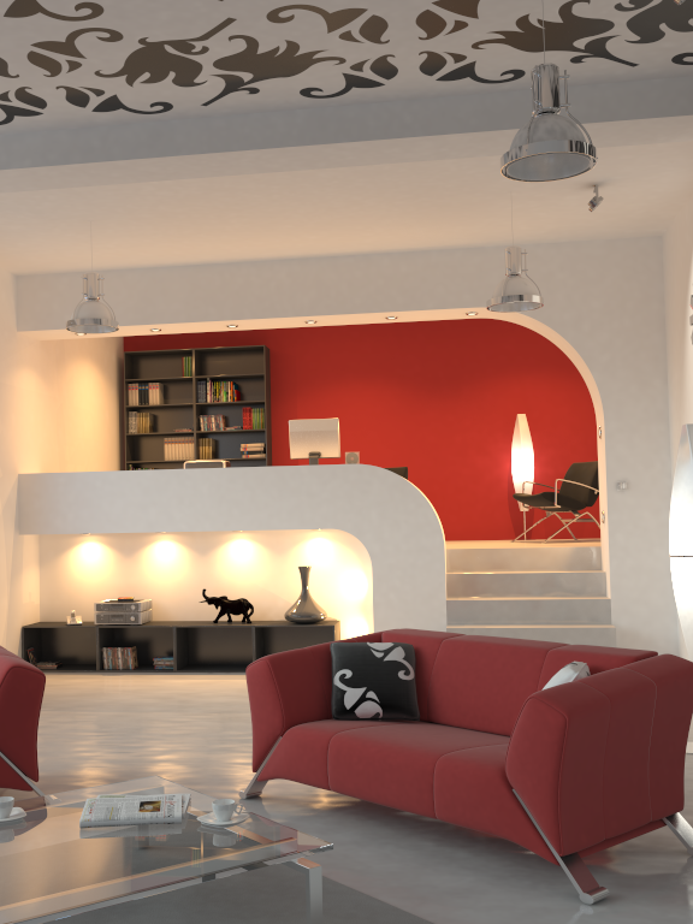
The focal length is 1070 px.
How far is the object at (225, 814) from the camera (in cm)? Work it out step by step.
Edge pixels: (197, 817), (248, 817)
Actual span ~ 17.4 cm
Apparent span = 248 - 197 = 51 px
Distance from the camera = focal length * actual span / apparent span = 1070 * 17.4 / 51 = 365.1 cm
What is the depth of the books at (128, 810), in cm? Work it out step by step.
Edge pixels: (82, 811), (187, 806)
Actual span ~ 36.7 cm
Apparent span = sqrt((187 - 82)**2 + (811 - 806)**2) = 105 px
Distance from the camera = focal length * actual span / apparent span = 1070 * 36.7 / 105 = 374.0 cm
